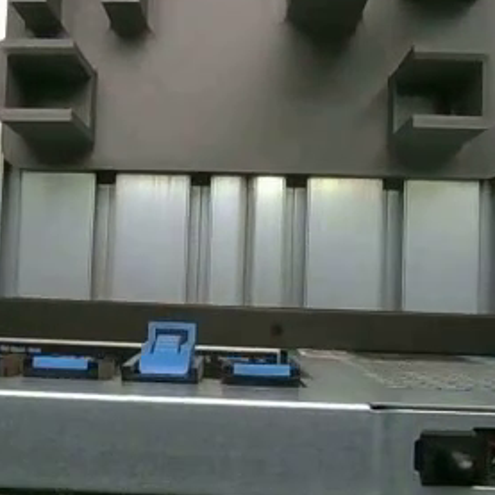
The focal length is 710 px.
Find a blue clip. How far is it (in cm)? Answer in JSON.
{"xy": [167, 356], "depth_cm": 15.3}
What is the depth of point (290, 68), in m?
0.29
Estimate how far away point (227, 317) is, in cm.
27.2
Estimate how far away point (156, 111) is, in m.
0.29
